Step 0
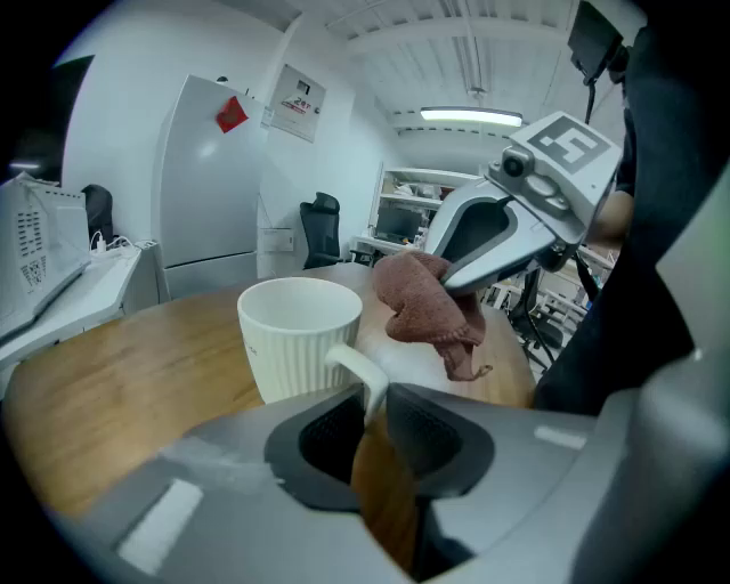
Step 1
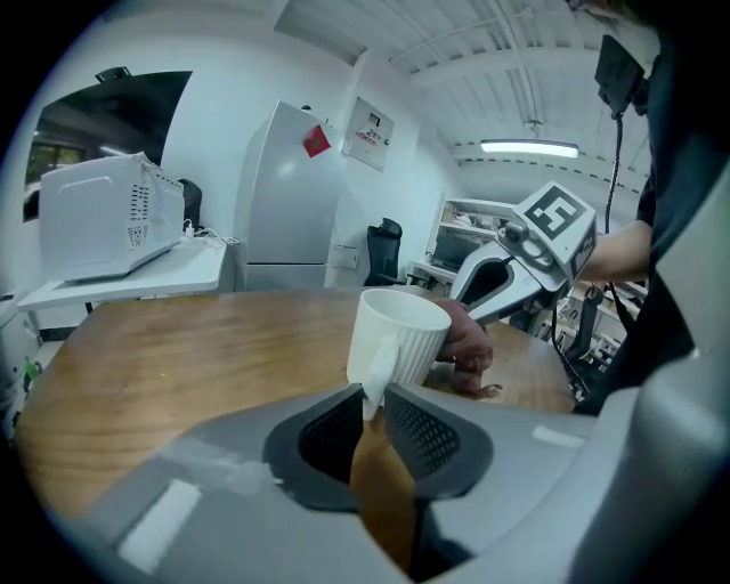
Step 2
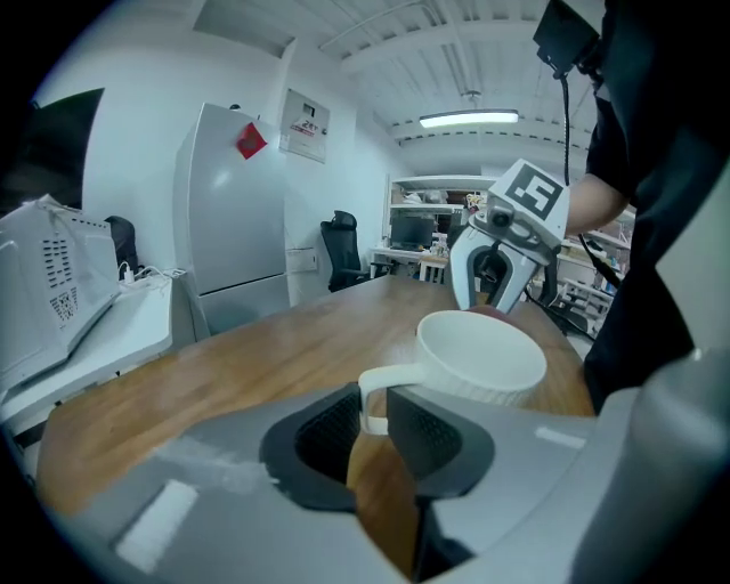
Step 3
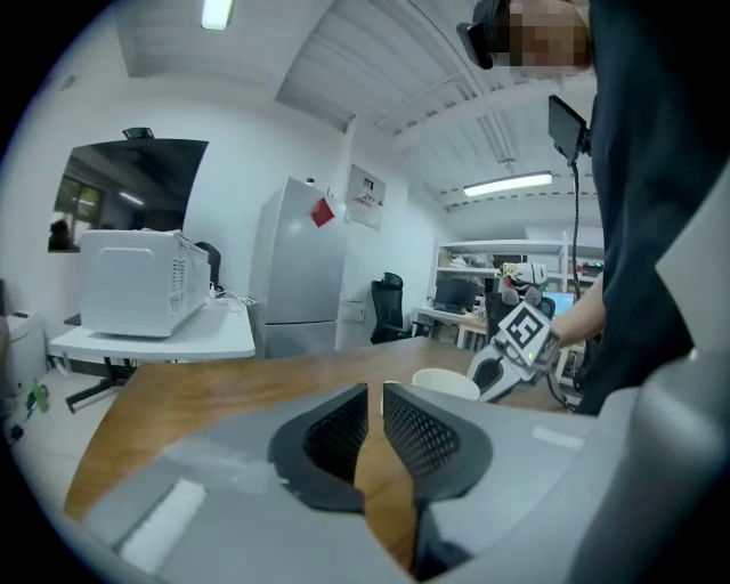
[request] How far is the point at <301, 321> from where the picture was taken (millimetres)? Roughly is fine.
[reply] About 1010 millimeters
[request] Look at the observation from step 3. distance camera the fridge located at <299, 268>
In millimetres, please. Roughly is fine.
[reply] About 958 millimeters
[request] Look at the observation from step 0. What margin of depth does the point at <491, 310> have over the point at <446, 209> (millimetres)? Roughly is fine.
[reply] About 317 millimeters
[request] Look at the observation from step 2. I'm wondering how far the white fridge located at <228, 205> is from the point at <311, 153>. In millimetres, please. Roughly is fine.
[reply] About 948 millimeters
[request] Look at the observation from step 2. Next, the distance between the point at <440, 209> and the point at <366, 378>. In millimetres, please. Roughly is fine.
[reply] About 2570 millimeters
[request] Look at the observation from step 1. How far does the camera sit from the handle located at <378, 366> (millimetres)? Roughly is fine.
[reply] About 109 millimeters
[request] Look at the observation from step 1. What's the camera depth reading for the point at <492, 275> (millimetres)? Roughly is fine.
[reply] About 202 millimeters
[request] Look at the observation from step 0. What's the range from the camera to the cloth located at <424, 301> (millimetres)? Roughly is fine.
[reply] About 102 millimeters
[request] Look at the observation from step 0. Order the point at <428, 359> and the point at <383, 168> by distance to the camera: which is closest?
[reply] The point at <428, 359>
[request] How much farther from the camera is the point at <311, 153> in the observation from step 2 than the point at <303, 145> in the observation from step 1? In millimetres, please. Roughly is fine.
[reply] 439 millimeters
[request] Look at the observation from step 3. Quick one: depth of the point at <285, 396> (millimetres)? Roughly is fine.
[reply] About 269 millimeters
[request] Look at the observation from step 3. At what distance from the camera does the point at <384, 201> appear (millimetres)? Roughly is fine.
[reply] About 1735 millimeters
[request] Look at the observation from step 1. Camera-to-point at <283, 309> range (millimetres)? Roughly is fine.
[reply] About 308 millimeters
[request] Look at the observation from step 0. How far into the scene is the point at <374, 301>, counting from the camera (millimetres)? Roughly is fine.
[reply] About 383 millimeters
